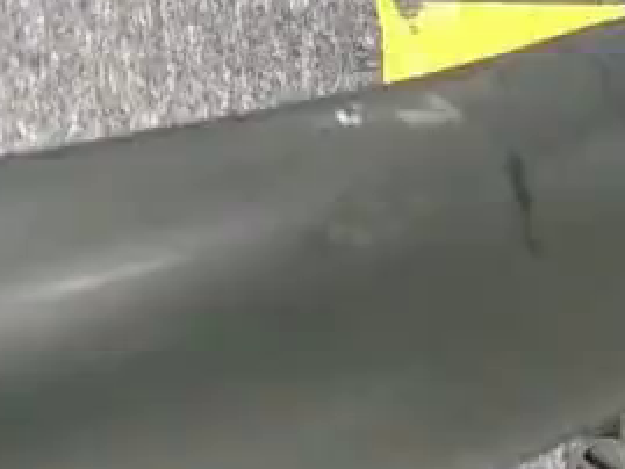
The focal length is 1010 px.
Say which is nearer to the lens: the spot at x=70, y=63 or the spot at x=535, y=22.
the spot at x=535, y=22
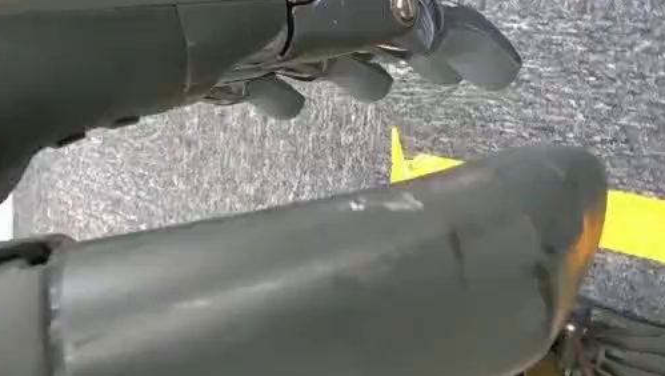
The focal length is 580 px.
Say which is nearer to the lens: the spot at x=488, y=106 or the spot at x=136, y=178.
the spot at x=488, y=106
